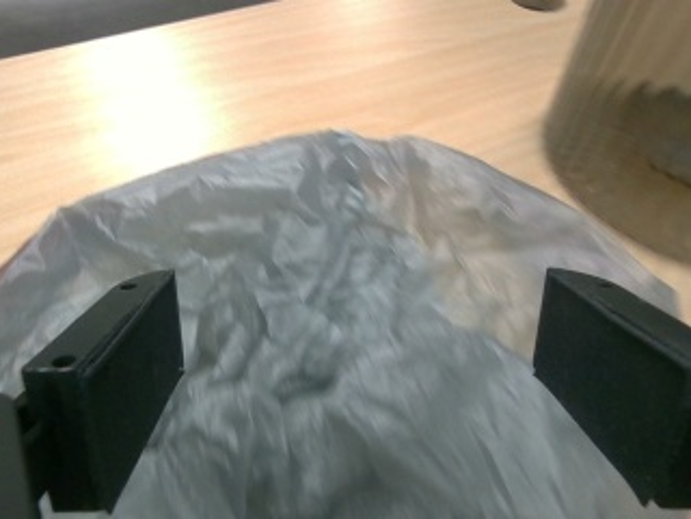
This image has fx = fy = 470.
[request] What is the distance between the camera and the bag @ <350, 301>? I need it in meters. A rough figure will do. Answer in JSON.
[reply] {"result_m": 0.22}
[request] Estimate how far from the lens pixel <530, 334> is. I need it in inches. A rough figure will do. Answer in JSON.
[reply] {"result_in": 9}
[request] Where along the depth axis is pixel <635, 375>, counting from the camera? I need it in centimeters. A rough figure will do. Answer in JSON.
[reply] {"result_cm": 8}
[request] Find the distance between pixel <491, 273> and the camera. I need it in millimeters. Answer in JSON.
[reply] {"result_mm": 237}
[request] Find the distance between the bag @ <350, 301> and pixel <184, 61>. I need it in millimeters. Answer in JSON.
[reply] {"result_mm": 225}
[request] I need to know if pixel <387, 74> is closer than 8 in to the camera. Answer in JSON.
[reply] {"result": false}
